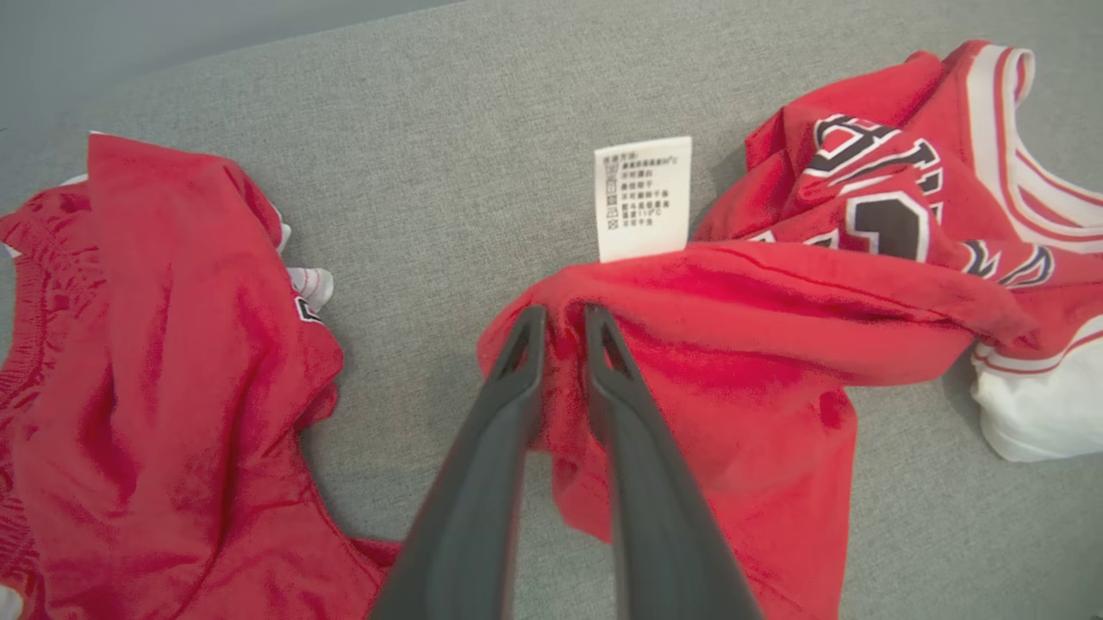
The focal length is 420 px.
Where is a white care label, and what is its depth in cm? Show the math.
Pixel: (641, 170)
Opposite edges: (640, 142), (649, 254)
Apparent span = √((649 − 640)² + (254 − 142)²) = 112 px
Actual span ≈ 3.2 cm
Depth = focal length × actual span / apparent span = 420 × 3.2 / 112 = 12.0 cm
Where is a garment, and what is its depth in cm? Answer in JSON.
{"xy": [890, 199], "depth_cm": 15.4}
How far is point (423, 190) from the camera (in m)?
0.215
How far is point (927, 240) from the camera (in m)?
0.152
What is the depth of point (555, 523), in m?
0.192
